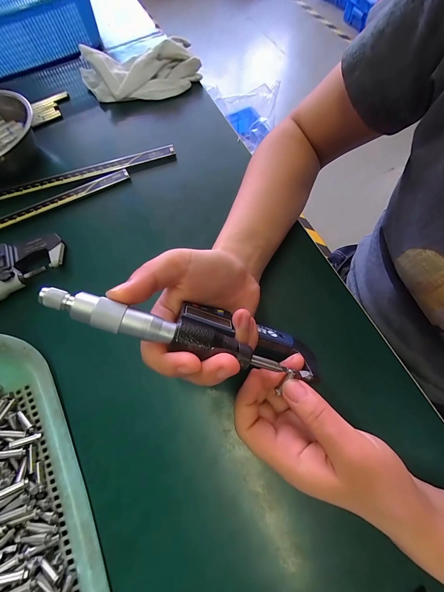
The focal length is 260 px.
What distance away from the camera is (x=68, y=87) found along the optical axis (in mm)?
414

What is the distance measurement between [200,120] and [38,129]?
22.6 cm

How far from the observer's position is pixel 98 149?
0.384m

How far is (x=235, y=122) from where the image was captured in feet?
3.338

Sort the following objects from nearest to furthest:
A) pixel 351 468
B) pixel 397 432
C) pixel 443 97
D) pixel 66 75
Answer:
pixel 351 468 < pixel 443 97 < pixel 397 432 < pixel 66 75

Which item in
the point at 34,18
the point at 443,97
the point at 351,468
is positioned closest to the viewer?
the point at 351,468

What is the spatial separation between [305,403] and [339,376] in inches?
3.63

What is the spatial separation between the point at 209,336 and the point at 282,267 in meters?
0.150

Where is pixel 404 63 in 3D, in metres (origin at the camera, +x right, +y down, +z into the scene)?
(0.120, -0.153, 0.171)

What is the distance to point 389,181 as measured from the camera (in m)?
0.914

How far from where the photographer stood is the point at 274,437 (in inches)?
6.54

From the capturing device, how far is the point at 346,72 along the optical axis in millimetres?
195

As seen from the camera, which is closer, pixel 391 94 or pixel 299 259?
pixel 391 94

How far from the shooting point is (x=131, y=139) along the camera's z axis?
37.5 cm

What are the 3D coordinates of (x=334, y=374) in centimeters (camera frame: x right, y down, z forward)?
(10.3, 7.2, 23.9)

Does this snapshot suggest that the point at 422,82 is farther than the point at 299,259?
No

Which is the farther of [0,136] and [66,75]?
[66,75]

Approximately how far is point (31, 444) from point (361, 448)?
0.245 meters

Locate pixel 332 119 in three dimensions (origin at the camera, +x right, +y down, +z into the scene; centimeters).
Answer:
(11.0, -17.5, 25.8)

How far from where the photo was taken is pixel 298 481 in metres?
0.154

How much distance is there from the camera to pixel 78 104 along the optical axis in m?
0.380

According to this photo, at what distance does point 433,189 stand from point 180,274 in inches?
7.41

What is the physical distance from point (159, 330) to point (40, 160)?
0.372 m
